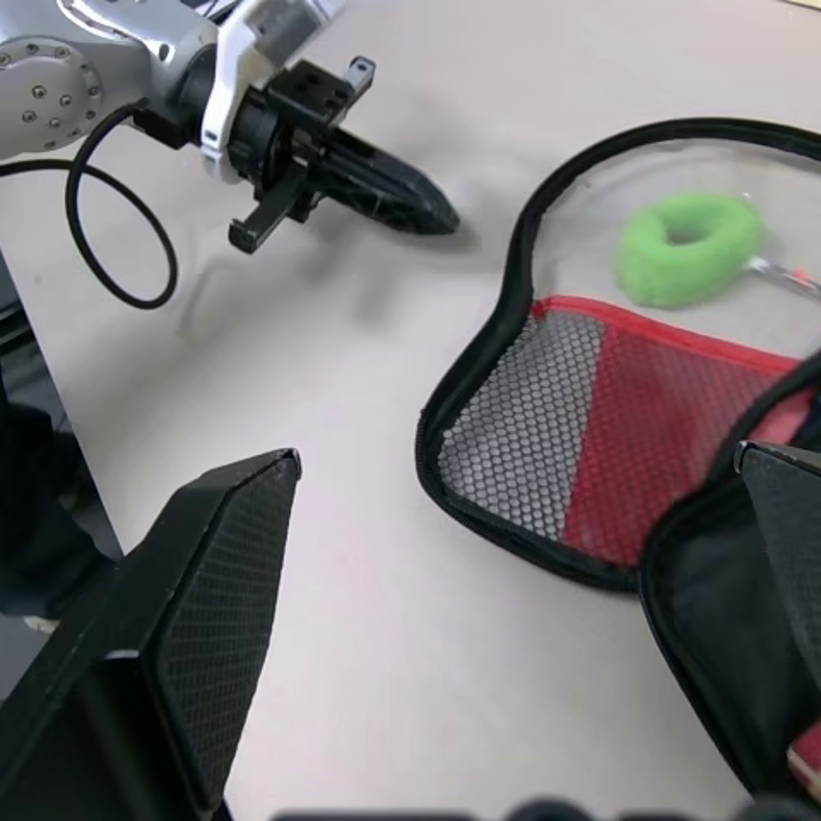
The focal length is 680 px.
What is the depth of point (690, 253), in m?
0.310
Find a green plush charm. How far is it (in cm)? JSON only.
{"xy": [685, 248], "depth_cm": 31.2}
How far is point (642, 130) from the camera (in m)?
0.374
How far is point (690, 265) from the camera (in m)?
0.309
